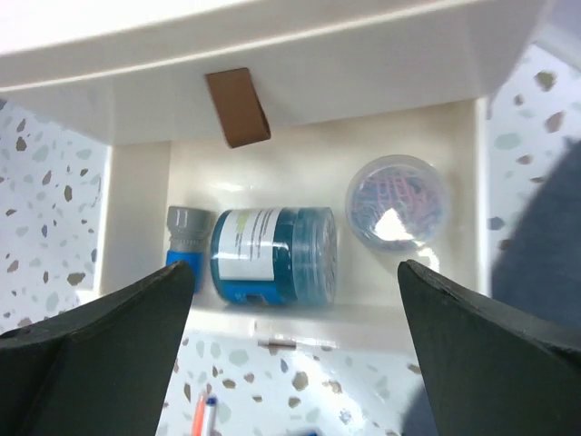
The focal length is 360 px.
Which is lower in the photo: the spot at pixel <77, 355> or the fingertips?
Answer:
the spot at pixel <77, 355>
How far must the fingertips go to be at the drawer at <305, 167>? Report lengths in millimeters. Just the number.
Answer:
142
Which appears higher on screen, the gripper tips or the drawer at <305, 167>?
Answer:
the drawer at <305, 167>
